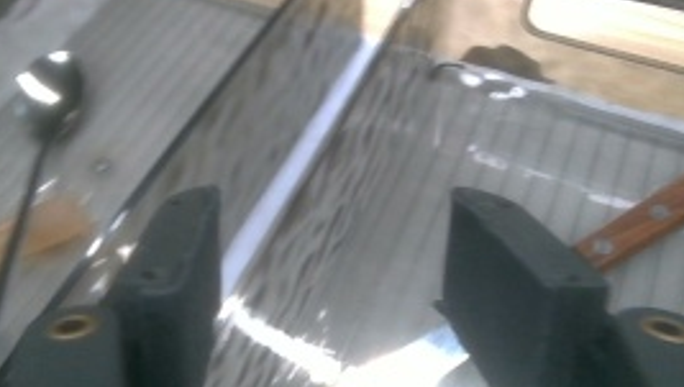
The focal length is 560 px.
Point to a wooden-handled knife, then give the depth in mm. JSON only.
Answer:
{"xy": [680, 198], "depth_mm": 221}

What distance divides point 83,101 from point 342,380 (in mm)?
181

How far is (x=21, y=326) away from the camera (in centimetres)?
20.8

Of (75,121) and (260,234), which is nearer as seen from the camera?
(260,234)

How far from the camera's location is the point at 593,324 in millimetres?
71

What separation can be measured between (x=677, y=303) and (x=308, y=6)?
173mm

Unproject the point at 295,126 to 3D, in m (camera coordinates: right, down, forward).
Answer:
(-0.021, -0.029, 0.246)

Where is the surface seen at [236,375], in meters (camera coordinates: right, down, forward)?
(-0.030, 0.051, 0.155)

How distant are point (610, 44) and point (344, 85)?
0.114 metres

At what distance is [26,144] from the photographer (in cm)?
25.5

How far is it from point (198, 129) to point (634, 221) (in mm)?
161

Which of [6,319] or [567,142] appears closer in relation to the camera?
[6,319]

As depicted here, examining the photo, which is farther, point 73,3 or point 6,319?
point 73,3

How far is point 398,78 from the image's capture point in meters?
0.214

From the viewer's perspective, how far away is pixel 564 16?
9.17 inches

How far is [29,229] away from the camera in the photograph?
0.217 metres

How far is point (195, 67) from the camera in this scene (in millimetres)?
280

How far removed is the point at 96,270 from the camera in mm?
144
